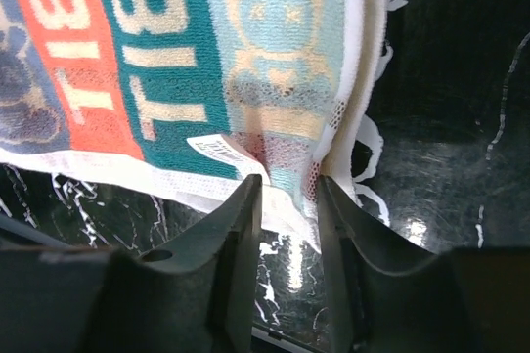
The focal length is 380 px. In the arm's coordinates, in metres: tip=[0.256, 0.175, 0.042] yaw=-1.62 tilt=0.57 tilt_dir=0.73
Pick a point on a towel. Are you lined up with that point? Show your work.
Towel: pixel (149, 24)
Going straight down, the gripper lands at: (310, 157)
Error right in the picture ~ -0.078 m
Error up in the picture ~ 0.052 m
Picture right, in the arm's axes = (cos(yaw), sin(yaw)) = (cos(-1.62), sin(-1.62)) = (-0.049, -0.999)
Picture up, in the arm's axes = (-sin(yaw), cos(yaw)) = (0.999, -0.049)
Move = error right * picture right + error up * picture up = -0.078 * (-0.049, -0.999) + 0.052 * (0.999, -0.049) = (0.056, 0.075) m
New position = tip + move = (0.256, 0.175) + (0.056, 0.075) = (0.312, 0.250) m
Length of the move = sqrt(0.056**2 + 0.075**2) = 0.094 m
Lined up (within 0.02 m)? 0.094 >= 0.02, so no
